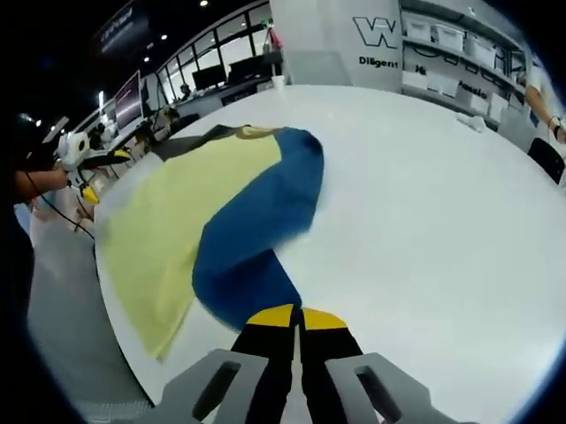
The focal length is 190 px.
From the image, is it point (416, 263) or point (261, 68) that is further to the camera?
point (261, 68)

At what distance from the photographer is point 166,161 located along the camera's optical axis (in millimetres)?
372

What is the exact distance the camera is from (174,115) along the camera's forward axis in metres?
3.590

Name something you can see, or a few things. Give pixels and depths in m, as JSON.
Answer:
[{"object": "blue sleeve", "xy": [256, 230], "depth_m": 0.176}]

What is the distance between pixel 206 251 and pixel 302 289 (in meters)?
0.093

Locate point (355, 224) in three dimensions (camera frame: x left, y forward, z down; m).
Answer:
(-0.063, 0.184, 0.004)

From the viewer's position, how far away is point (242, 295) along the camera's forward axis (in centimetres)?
14.2

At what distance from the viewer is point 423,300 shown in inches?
4.75

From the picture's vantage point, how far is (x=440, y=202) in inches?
7.29

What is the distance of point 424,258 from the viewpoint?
5.72 inches

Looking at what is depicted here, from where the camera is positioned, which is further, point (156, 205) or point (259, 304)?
point (156, 205)

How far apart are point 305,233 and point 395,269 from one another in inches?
3.70

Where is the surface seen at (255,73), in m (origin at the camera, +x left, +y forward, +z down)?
(0.570, 2.106, -2.208)

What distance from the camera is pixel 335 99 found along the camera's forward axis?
1.778 ft

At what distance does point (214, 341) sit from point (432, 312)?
0.185 metres

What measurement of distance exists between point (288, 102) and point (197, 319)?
0.665 meters

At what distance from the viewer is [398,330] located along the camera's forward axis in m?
0.110

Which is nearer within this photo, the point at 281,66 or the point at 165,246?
the point at 165,246
